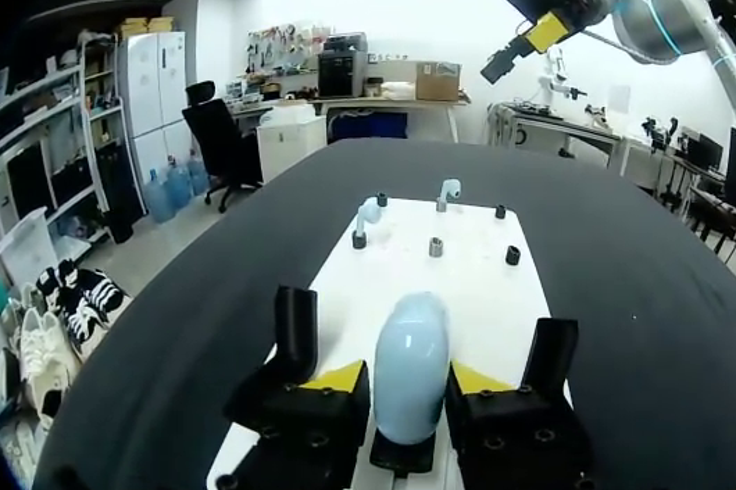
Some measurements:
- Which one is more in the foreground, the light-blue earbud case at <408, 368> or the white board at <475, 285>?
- The light-blue earbud case.
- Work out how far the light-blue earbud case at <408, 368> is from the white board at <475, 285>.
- 12.1 cm.
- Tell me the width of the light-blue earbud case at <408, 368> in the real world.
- 2.4 cm.
